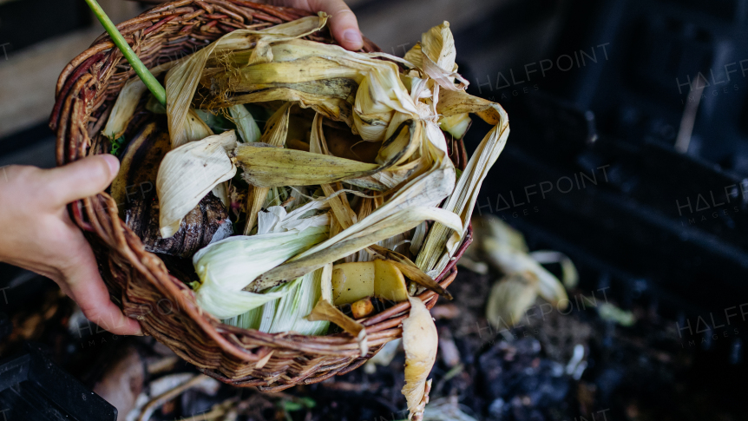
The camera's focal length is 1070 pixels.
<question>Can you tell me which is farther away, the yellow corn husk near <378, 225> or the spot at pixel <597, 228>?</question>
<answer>spot at pixel <597, 228></answer>
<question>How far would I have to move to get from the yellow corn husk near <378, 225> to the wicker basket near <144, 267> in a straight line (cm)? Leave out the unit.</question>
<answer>17.4</answer>
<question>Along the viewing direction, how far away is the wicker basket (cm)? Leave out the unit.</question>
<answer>65.2</answer>
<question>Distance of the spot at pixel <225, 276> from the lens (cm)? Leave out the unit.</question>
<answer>71.7</answer>
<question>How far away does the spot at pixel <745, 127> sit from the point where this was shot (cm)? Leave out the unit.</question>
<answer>124.5</answer>
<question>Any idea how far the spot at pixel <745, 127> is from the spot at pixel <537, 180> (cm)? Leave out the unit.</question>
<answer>26.8</answer>
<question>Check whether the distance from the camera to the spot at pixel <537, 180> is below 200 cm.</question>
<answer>yes</answer>
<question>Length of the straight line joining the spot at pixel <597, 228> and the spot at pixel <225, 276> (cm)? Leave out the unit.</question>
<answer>61.0</answer>
